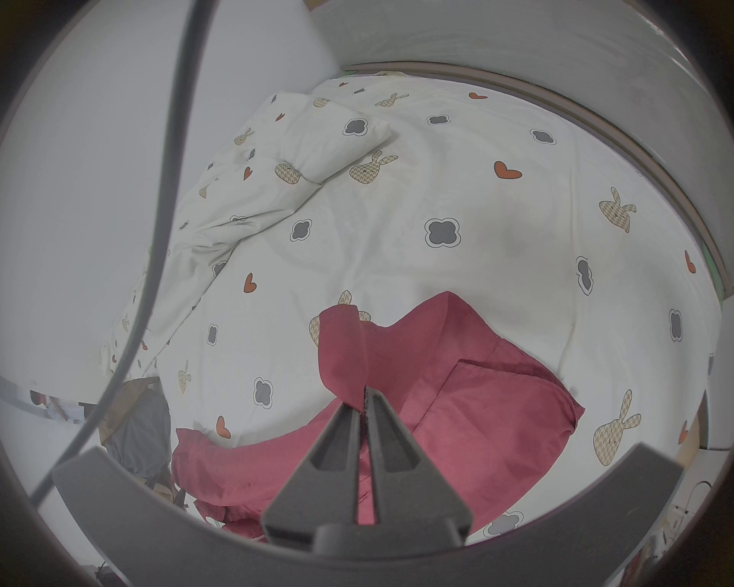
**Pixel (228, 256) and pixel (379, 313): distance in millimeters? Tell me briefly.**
381 mm

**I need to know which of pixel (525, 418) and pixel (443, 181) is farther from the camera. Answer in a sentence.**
Pixel (443, 181) is further.

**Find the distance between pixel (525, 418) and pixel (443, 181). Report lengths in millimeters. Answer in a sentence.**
The distance is about 300 mm.

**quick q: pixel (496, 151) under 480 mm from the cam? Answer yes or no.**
yes

